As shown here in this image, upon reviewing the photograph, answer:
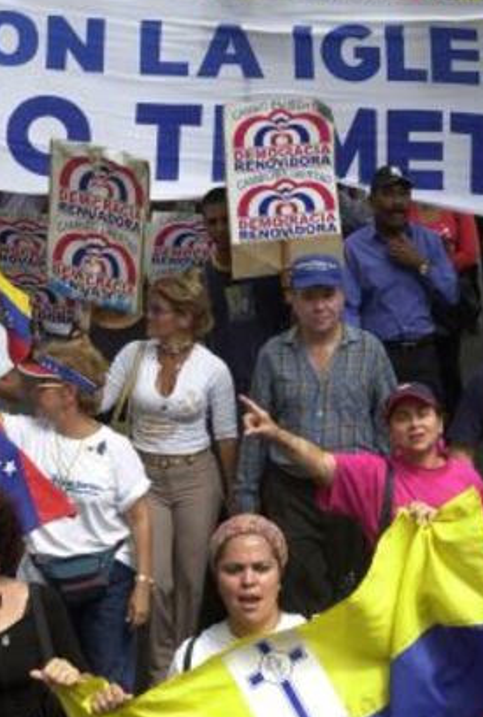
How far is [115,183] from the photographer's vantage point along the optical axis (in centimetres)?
1196

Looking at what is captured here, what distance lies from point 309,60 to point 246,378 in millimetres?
1751

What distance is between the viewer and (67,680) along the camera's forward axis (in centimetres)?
694

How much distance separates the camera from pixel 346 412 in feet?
33.1

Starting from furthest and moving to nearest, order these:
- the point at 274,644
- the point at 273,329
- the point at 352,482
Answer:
the point at 273,329, the point at 352,482, the point at 274,644

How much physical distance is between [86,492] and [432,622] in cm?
235

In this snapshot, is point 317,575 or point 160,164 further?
point 160,164

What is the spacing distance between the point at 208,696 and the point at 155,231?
6096 millimetres

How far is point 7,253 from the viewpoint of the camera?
13.5 meters

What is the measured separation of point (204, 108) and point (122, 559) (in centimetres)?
346

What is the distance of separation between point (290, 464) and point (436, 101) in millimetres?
2938

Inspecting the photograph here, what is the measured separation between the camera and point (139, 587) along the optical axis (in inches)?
382

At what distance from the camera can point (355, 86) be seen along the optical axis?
41.6 ft

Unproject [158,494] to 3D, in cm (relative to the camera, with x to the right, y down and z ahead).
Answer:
(-29, 48, 1065)

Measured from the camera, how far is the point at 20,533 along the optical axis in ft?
24.9

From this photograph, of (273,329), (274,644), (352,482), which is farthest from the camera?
(273,329)

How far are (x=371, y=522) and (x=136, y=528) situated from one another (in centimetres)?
93

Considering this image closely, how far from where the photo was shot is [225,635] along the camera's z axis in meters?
7.34

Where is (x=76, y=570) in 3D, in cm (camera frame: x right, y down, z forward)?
(-52, 66, 949)

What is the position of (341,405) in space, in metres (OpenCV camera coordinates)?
(0.33, 0.15, 10.07)

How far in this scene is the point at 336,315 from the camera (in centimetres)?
1025

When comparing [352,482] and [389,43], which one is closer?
[352,482]

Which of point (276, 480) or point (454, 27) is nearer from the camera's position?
point (276, 480)
